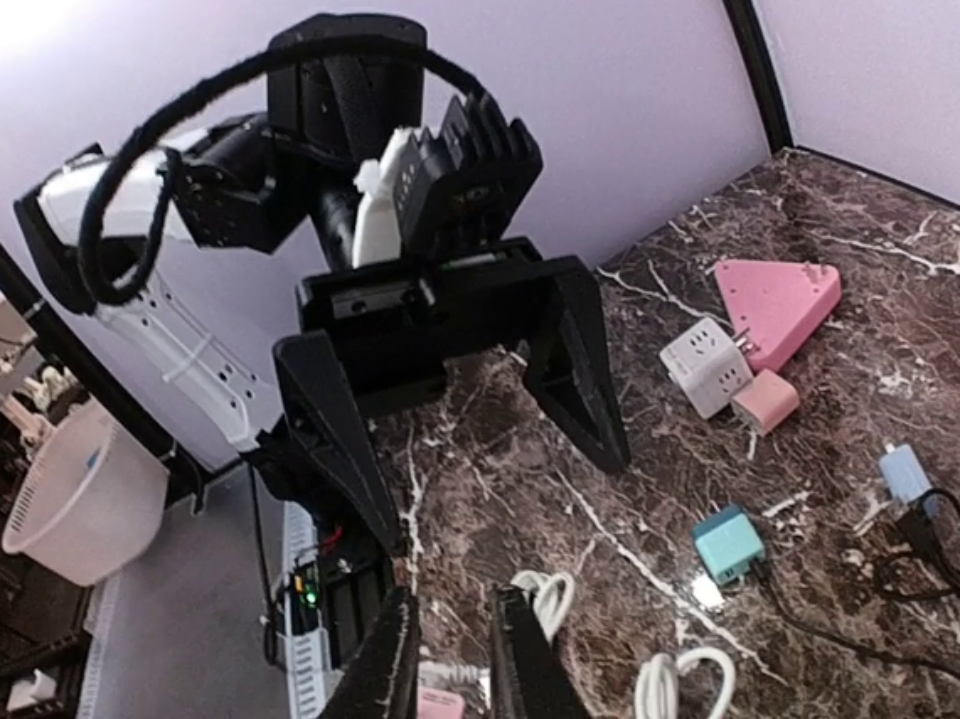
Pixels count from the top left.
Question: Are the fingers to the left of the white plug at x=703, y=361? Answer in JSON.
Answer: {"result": true}

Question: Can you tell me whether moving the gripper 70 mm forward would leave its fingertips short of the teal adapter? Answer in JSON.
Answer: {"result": true}

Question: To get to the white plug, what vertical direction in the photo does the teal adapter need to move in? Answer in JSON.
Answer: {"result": "up"}

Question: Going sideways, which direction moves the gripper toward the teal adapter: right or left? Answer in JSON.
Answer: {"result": "right"}

